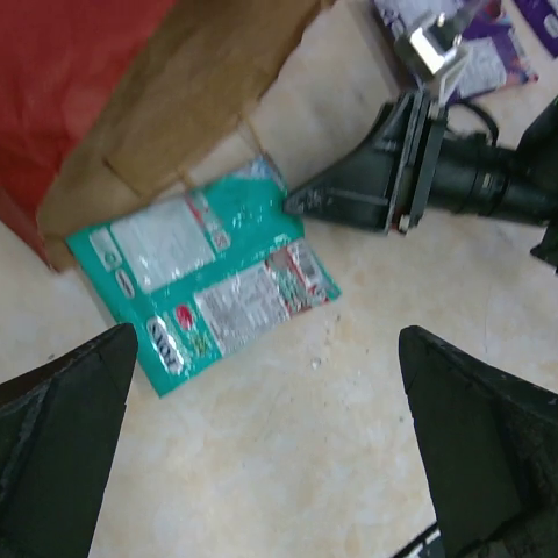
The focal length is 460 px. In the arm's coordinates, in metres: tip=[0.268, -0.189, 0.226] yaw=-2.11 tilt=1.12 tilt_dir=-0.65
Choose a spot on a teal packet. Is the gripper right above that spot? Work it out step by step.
Teal packet: pixel (208, 267)
Spot straight below the gripper: (211, 367)
Offset right in the image ≈ -0.005 m
Offset up in the image ≈ 0.071 m
Image right, in the arm's axes = (cos(yaw), sin(yaw)) = (cos(-2.11), sin(-2.11)) = (-0.513, -0.858)
Image up, in the arm's axes = (-sin(yaw), cos(yaw)) = (0.858, -0.513)
Move = offset right × image right + offset up × image up = -0.005 × (-0.513, -0.858) + 0.071 × (0.858, -0.513) = (0.063, -0.032) m
Goal = tip + move = (0.268, -0.189) + (0.063, -0.032) = (0.331, -0.221) m
Length of the move = √(0.063² + (-0.032)²) = 0.071 m
Lined up (within 0.02 m)? 0.071 ≥ 0.02, so no
